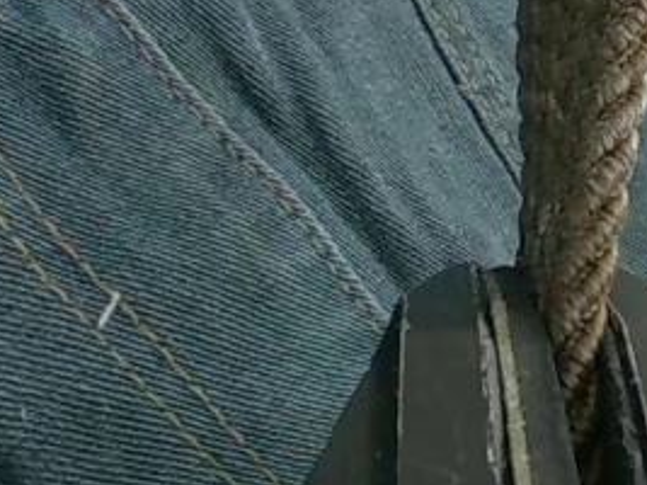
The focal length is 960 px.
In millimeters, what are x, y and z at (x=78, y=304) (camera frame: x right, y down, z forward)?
(-33, 8, 138)

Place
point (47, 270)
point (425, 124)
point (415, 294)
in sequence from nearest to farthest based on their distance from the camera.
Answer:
point (415, 294), point (47, 270), point (425, 124)

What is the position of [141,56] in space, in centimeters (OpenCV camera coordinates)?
(-2.8, -2.9, 15.5)

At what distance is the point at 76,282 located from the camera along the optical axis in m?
0.139

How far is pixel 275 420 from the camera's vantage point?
146mm

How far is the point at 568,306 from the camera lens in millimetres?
72

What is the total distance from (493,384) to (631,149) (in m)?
0.021

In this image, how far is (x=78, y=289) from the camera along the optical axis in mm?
138

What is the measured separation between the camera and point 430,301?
7.6 centimetres

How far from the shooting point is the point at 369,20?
191 millimetres

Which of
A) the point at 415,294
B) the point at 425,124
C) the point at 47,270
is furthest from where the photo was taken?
the point at 425,124

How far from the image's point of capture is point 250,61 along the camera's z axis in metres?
0.166

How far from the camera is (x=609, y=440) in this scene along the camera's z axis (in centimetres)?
6.5

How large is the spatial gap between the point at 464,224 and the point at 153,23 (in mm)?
66

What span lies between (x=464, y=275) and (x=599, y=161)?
16 millimetres

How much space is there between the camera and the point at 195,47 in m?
0.161

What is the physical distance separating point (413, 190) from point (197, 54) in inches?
1.78

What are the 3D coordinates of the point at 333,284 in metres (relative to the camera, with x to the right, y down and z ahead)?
(0.002, 0.007, 0.160)

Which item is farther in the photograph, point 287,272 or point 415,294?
point 287,272

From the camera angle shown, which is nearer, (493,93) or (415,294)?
(415,294)

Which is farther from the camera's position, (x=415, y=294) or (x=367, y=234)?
(x=367, y=234)

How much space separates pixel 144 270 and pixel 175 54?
37 millimetres

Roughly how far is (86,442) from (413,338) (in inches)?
2.88
